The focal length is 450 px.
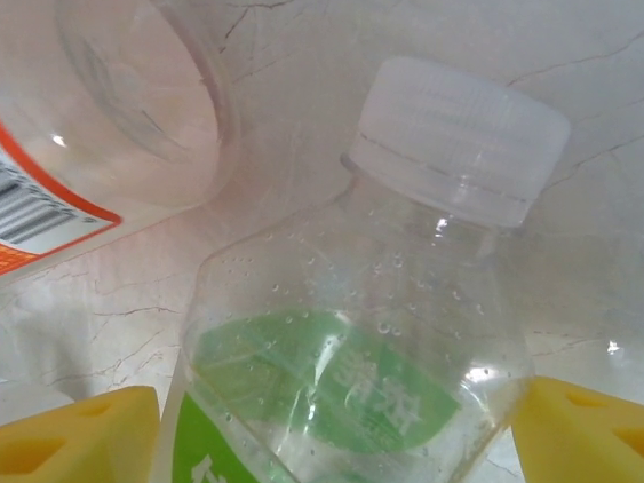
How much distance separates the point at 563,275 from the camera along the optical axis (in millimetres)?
104

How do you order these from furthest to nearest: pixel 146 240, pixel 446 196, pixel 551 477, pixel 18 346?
pixel 18 346 > pixel 146 240 > pixel 446 196 > pixel 551 477

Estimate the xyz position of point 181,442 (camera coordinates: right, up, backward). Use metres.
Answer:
(-0.029, -0.042, -0.093)

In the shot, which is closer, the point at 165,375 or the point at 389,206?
the point at 389,206

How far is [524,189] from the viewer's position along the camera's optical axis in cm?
10.3

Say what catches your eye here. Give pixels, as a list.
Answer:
- green-labelled bottle [356, 383]

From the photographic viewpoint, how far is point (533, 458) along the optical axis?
0.282ft

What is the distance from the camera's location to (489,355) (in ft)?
0.351

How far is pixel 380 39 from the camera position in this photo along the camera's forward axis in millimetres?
107

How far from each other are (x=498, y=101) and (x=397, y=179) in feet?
0.095

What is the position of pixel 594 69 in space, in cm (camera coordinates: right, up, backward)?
(5.8, 3.7, -9.4)

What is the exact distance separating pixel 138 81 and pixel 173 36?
1.9 centimetres

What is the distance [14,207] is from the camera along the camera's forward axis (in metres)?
0.084

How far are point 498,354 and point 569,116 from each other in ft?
0.187

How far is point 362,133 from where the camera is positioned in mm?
113

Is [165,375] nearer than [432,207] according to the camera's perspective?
No

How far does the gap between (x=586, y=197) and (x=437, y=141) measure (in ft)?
0.116

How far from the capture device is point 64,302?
15.8 cm
